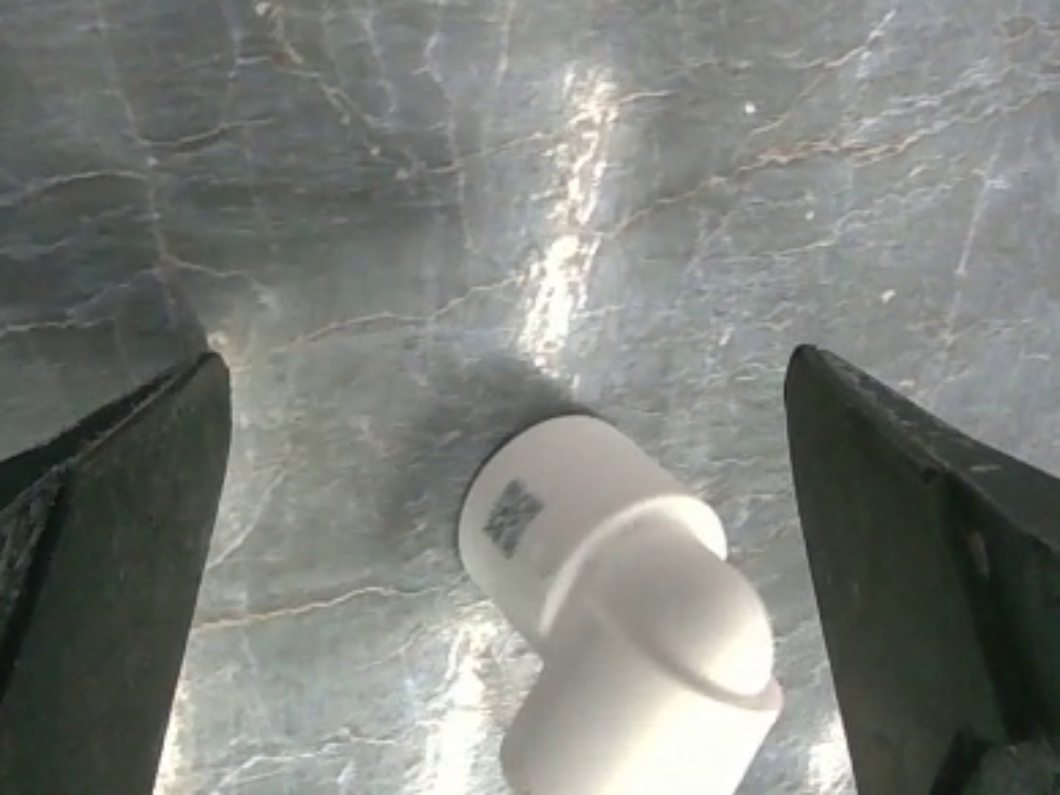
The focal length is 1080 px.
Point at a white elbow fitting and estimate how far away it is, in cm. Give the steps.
Pixel: (646, 719)
Edge pixels: (543, 665), (768, 620)
Apparent size = sqrt((768 - 543)^2 + (665 - 620)^2) = 229 px
Real size: about 3.4 cm
Distance from the camera = focal length * real size / apparent size = 1080 * 3.4 / 229 = 16.0 cm
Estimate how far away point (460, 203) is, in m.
0.17
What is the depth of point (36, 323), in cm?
14.1
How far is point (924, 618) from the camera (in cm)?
9.9
